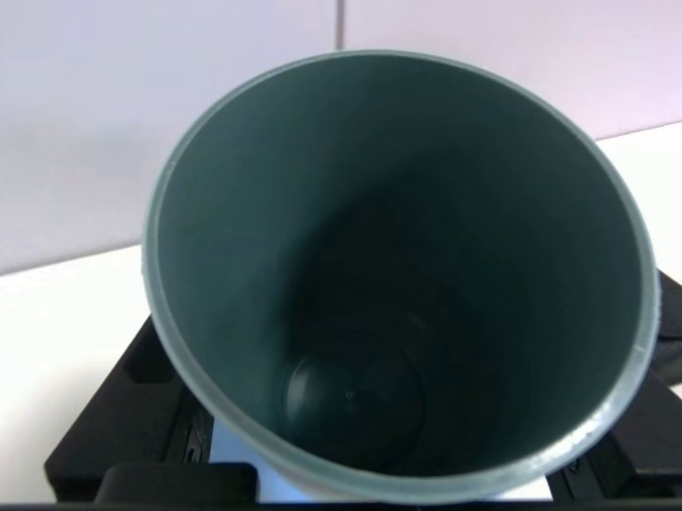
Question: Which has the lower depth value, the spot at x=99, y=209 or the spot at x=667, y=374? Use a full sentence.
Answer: Out of the spot at x=99, y=209 and the spot at x=667, y=374, closest to the camera is the spot at x=667, y=374.

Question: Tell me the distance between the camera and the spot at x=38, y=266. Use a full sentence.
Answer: Seen from the camera, the spot at x=38, y=266 lies at a depth of 0.328 metres.

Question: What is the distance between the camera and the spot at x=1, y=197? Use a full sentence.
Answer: Looking through the camera, the spot at x=1, y=197 is about 0.284 metres away.

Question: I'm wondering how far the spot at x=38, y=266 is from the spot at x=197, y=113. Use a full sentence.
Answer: A straight line from the spot at x=197, y=113 to the spot at x=38, y=266 would be 0.168 metres long.

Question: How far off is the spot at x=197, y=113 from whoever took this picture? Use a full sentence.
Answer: Relative to the camera, the spot at x=197, y=113 sits at a depth of 0.296 metres.

